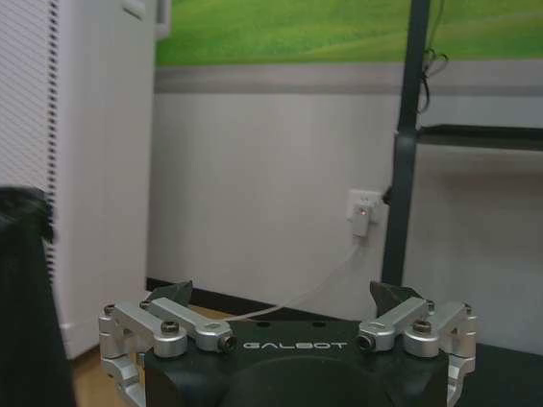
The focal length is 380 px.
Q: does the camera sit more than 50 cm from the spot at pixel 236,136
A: Yes
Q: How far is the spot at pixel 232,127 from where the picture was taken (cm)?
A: That's 114.7 cm.
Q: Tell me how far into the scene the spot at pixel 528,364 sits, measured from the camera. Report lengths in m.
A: The camera is 0.859 m from the spot at pixel 528,364.
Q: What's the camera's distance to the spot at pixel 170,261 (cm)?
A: Its depth is about 126.7 cm.
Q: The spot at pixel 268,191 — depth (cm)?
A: Looks like 112.8 cm.
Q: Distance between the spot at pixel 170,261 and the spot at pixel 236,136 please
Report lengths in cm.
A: 48.1 cm
